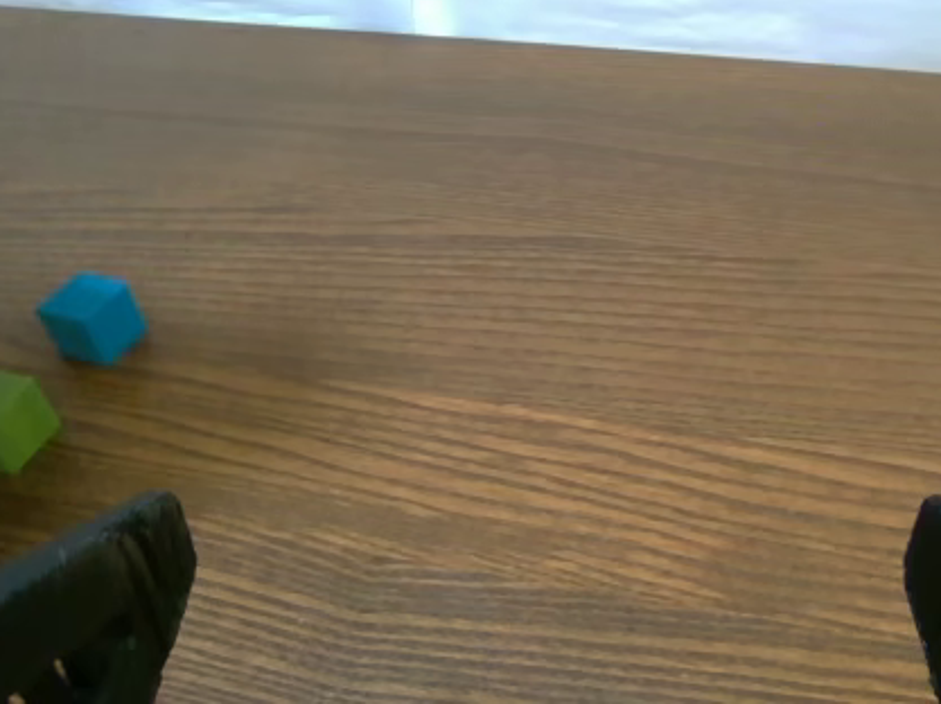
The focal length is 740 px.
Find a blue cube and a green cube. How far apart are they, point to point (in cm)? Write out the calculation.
Blue cube: at (91, 317), depth: about 30.3 cm
Green cube: at (7, 423), depth: about 26.5 cm
Offset in the image plane: about 3.9 cm
Depth offset = 30.3 - 26.5 = 3.8 cm
Straight-line distance = sqrt(offset in the image plane^2 + depth offset^2) = sqrt(3.9^2 + 3.8^2) = 5.4 cm
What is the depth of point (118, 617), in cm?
8.5
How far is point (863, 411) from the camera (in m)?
0.297
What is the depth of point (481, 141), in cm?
46.6
